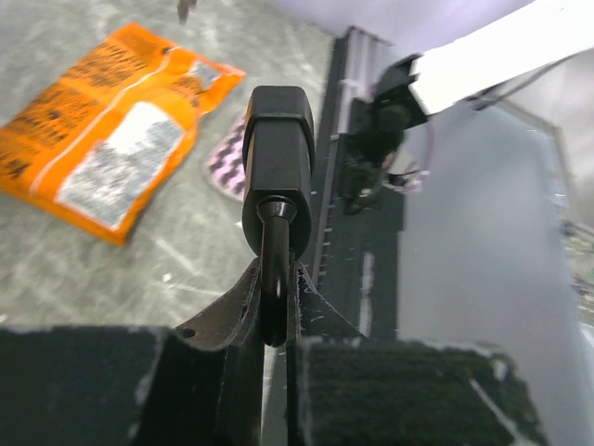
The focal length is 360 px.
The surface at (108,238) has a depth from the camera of 35 centimeters.
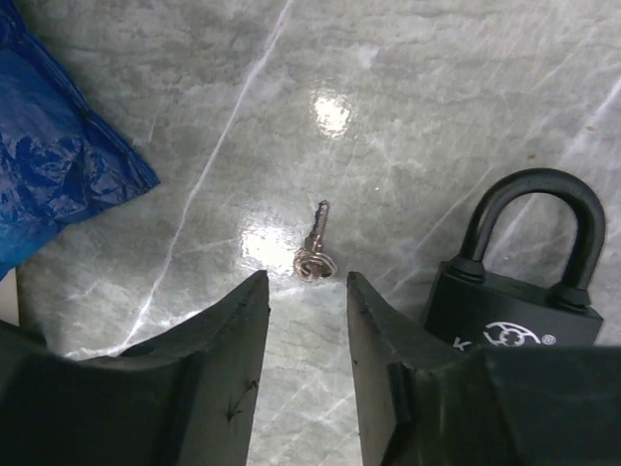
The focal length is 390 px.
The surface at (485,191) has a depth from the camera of 14 centimeters.
